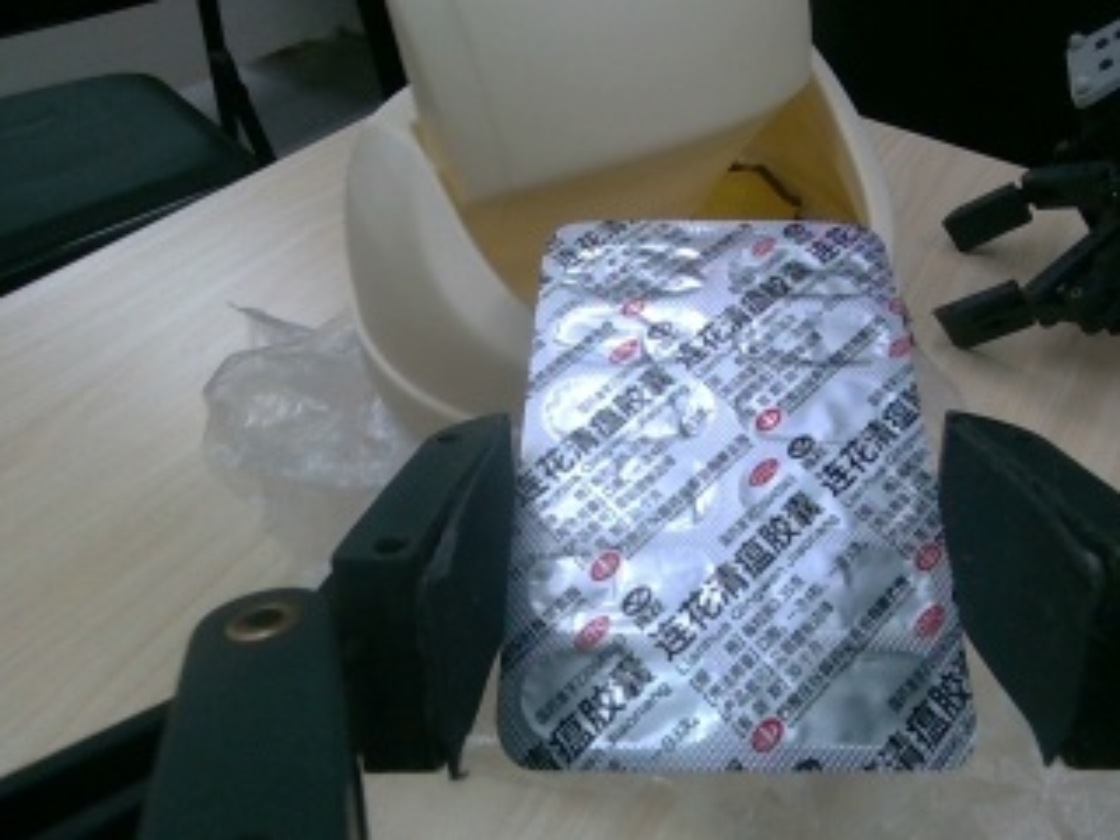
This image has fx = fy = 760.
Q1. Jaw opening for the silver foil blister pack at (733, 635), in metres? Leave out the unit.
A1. 0.053

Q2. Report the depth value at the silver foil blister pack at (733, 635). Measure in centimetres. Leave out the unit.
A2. 8.8

